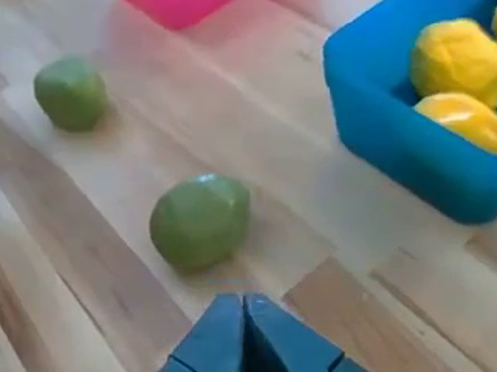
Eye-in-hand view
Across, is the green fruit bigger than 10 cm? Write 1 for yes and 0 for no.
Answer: 0
